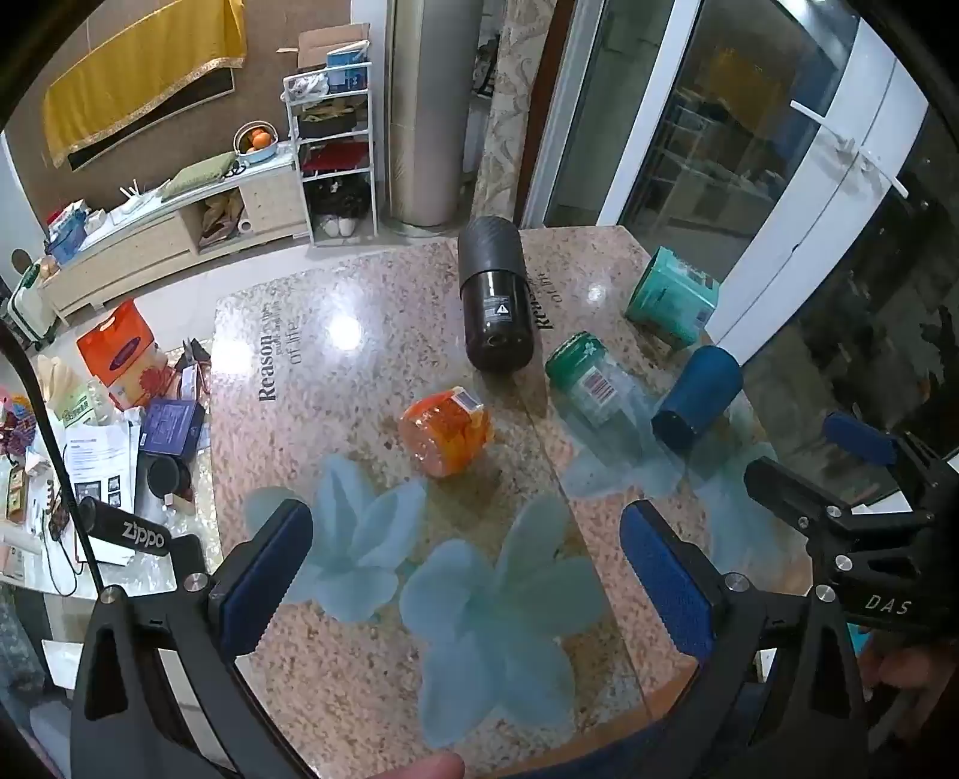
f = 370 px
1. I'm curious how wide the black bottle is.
3 inches
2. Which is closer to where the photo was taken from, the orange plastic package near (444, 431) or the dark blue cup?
the orange plastic package
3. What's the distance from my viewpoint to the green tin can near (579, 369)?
13 inches
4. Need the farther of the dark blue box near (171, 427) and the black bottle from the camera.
the dark blue box
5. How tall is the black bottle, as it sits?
3 inches
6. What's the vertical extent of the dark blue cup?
3 inches
